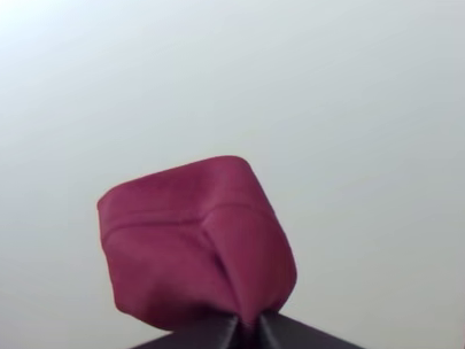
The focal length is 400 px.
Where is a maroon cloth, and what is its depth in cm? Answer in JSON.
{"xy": [200, 257], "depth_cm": 10.8}
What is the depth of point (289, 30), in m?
0.645
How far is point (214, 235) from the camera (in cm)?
10.9
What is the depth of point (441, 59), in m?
0.686
